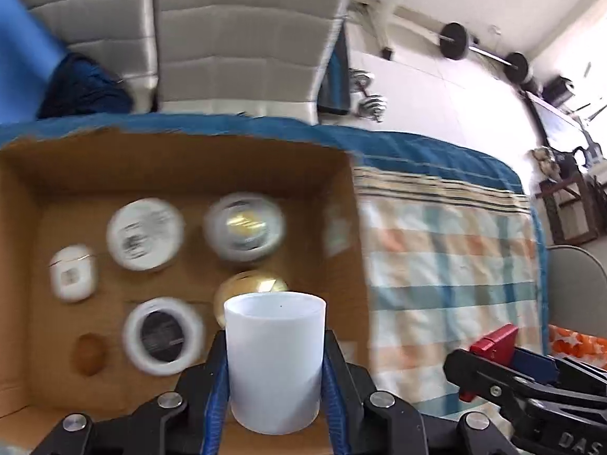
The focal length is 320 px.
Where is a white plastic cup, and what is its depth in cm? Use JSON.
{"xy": [277, 330], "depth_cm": 8.9}
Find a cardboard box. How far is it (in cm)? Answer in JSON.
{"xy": [50, 195], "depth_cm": 30.0}
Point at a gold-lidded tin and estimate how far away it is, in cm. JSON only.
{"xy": [254, 280], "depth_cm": 30.2}
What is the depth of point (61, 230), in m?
0.298
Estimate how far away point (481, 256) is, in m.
0.400
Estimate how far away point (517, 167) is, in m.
1.574
